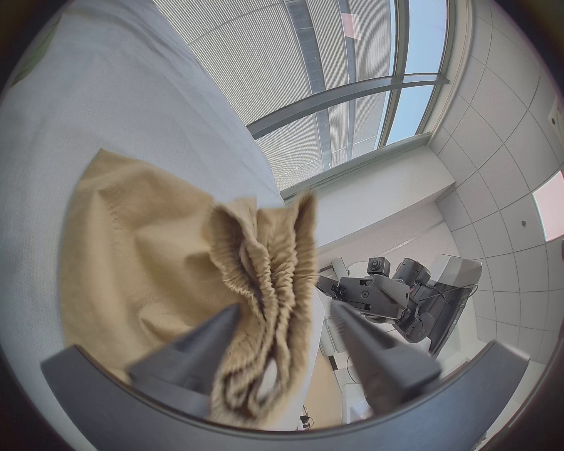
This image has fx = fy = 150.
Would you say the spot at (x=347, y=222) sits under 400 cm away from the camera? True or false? true
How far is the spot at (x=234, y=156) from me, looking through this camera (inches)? The depth is 19.3 in.
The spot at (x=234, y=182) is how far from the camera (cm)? About 39.9 cm.
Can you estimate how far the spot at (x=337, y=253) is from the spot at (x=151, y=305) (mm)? roughly 2566 mm
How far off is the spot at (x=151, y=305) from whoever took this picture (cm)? Looks like 9.8 cm.
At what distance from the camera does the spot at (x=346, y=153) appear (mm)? 1836 mm, roughly.
